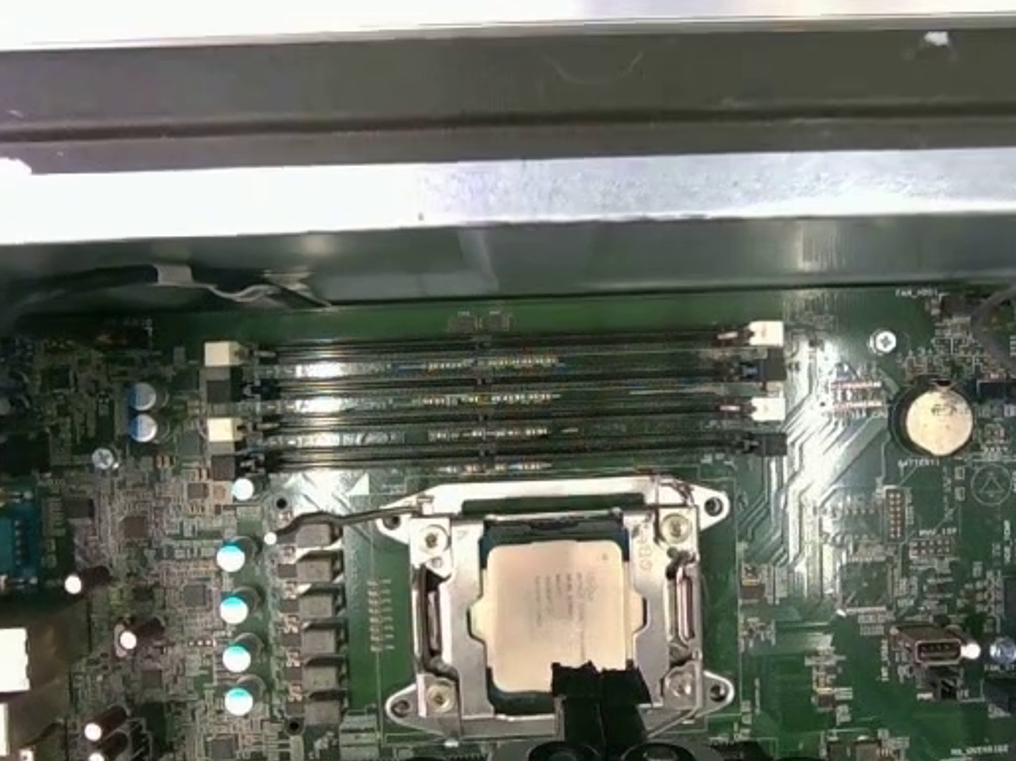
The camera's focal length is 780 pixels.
Would a leftward swipe starting at the coin battery near (938,420), as seen by the camera, head toward the cpu? yes
If the coin battery near (938,420) were slid straight toward the cpu, would it move left or right across the image? left
